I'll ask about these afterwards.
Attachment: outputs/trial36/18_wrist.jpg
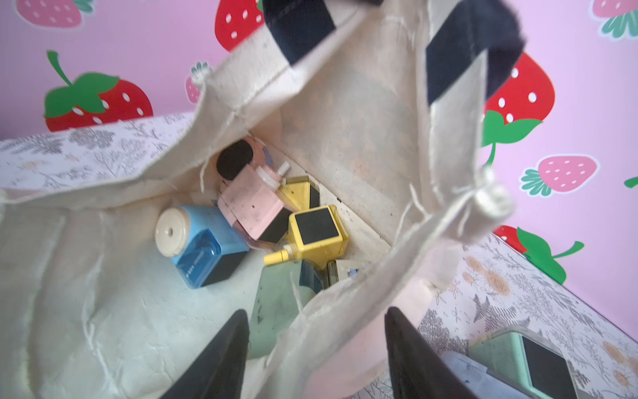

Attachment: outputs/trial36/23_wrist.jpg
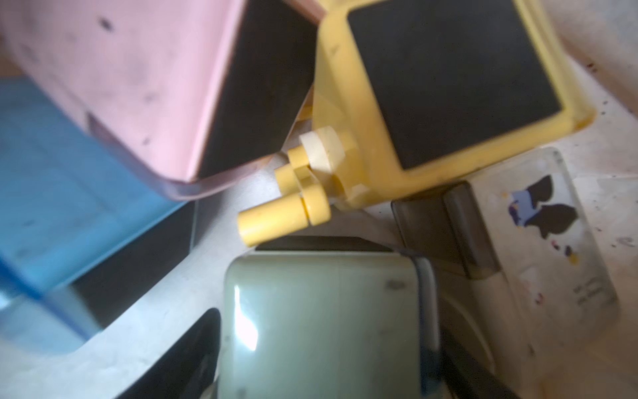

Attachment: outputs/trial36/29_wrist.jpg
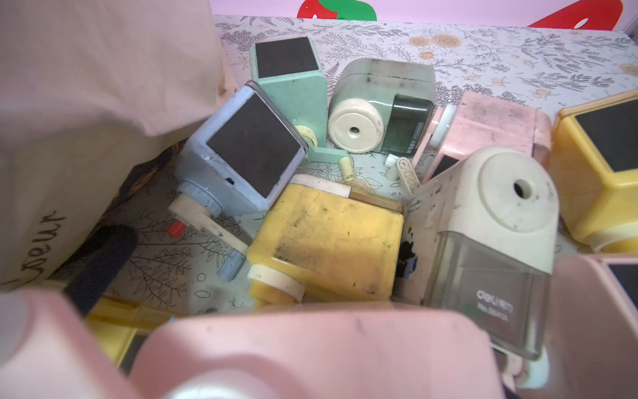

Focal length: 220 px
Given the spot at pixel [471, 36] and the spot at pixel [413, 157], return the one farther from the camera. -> spot at pixel [471, 36]
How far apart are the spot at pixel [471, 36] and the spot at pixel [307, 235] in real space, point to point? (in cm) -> 41.2
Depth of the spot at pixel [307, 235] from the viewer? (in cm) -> 12.7
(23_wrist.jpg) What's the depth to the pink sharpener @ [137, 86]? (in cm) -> 4.8
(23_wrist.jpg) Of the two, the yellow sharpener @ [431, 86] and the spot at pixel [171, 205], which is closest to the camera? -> yellow sharpener @ [431, 86]
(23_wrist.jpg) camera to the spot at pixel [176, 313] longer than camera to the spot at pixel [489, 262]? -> Yes.
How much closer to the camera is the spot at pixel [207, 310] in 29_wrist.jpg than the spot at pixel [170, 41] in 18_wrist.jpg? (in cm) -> 30.4
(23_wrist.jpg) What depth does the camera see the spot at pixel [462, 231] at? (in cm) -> 8.4
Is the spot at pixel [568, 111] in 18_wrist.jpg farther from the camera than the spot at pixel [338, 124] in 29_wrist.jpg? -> Yes.
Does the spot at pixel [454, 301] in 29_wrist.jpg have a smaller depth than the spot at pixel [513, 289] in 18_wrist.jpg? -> Yes.
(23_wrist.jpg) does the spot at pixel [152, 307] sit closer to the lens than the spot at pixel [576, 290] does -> No.
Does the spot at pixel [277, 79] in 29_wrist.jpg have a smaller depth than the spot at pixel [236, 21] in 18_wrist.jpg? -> Yes.
